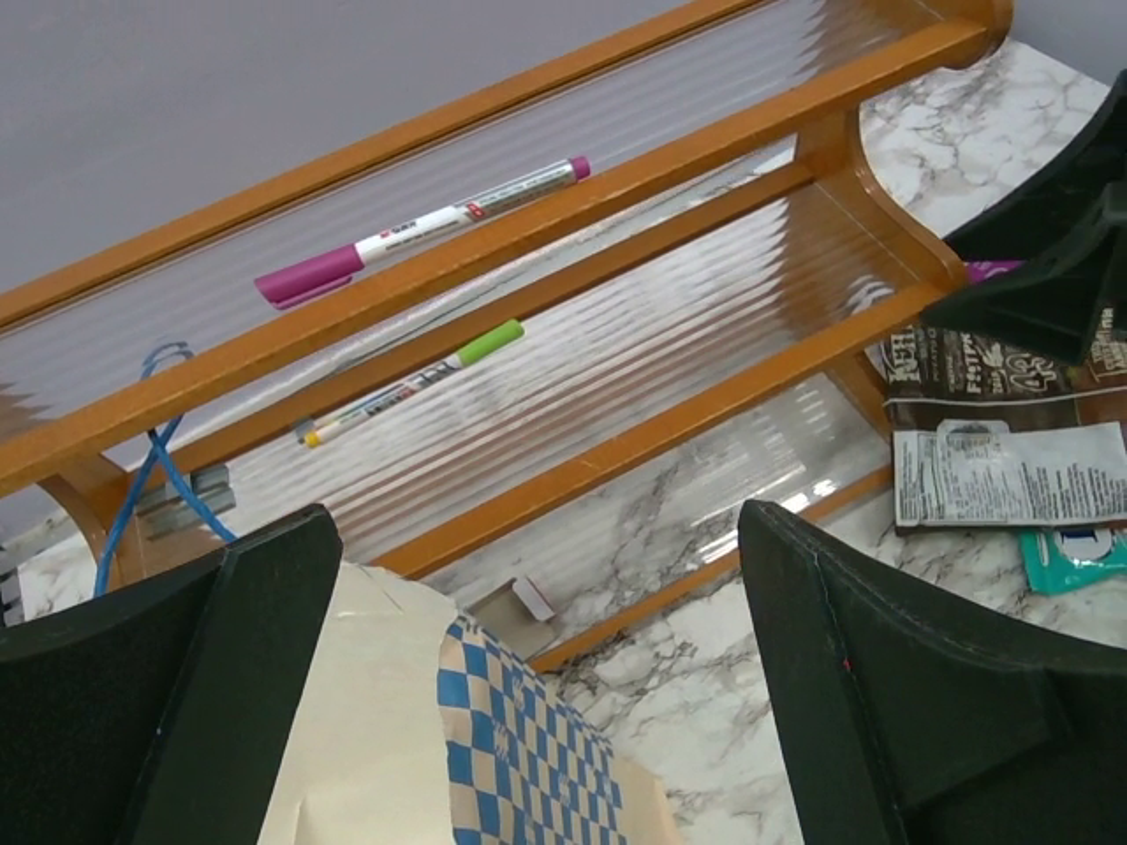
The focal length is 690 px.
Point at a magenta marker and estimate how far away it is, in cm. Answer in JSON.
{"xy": [291, 286], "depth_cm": 27.0}
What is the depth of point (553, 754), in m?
0.272
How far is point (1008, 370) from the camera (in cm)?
47.5
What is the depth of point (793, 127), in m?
0.301
